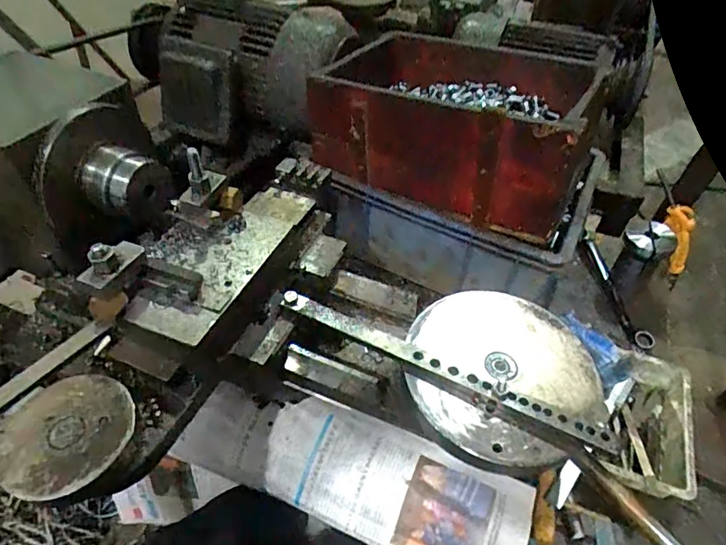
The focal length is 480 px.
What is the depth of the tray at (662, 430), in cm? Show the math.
Opposite edges: (648, 355), (648, 495)
Real size ≈ 16.3 cm
Size in pixels = 495 - 355 = 140 px
Distance from the camera = focal length × real size / size in pixels = 480 × 16.3 / 140 = 55.9 cm
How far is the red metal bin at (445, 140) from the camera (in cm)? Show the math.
Opposite edges: (307, 80), (582, 161)
Real size ≈ 42.1 cm
Size in pixels = √((582 - 307)² + (161 - 80)²) = 287 px
Distance from the camera = focal length × real size / size in pixels = 480 × 42.1 / 287 = 70.4 cm
